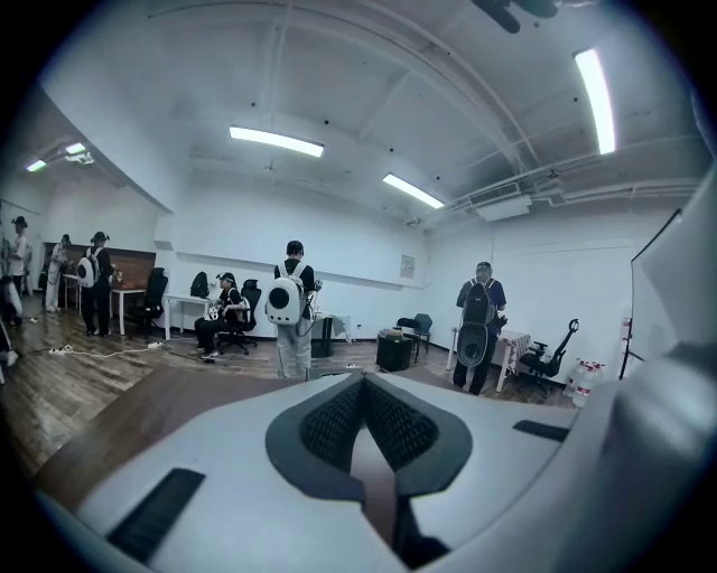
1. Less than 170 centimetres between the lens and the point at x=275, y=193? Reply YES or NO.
NO
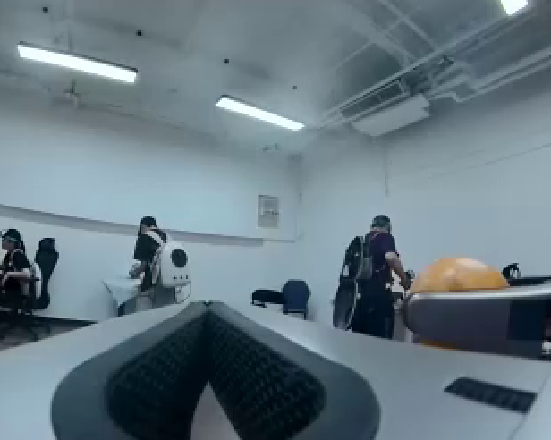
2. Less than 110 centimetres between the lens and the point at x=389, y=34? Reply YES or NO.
NO
